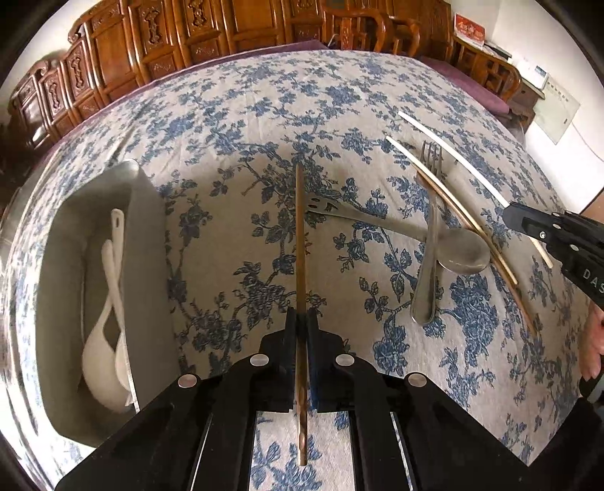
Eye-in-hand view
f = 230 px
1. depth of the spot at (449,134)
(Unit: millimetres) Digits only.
232
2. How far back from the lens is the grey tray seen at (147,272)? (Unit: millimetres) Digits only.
125
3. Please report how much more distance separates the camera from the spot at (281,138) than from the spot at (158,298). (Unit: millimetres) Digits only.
88
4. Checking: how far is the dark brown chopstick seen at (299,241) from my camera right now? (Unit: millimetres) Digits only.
148
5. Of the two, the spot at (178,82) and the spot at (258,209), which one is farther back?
spot at (178,82)
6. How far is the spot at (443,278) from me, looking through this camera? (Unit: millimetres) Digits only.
150
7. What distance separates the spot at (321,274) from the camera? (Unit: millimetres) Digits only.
154
